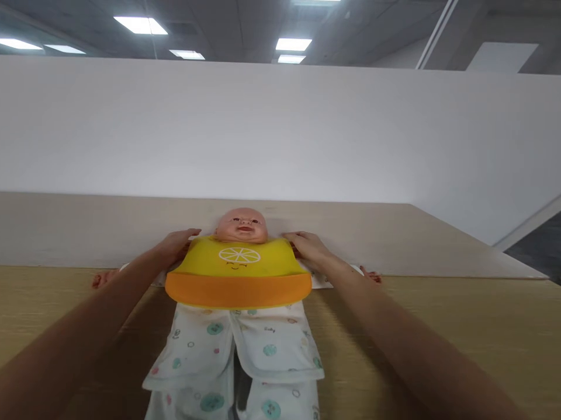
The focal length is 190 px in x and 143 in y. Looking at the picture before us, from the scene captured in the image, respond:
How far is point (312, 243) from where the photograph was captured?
0.365 meters

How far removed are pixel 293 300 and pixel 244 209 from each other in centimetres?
24.2

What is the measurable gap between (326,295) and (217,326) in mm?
211

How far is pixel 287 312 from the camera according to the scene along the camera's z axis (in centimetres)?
26.0

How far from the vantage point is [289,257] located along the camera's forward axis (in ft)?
1.184

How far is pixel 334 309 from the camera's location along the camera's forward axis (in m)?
0.334

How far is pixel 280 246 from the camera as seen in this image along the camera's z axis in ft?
1.301

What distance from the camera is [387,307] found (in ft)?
0.909

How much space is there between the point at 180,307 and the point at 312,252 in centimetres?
22.6

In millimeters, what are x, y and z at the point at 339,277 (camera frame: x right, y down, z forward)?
(86, 136, 308)

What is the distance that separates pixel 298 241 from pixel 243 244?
10.9 cm

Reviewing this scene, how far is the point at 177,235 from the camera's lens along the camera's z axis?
338mm

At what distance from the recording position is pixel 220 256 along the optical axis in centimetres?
31.9

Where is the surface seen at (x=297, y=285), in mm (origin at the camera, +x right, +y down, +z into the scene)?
(22, 140, 276)

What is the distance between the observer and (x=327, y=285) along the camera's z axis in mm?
355

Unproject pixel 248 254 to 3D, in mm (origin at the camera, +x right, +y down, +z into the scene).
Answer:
(-57, 103, 329)
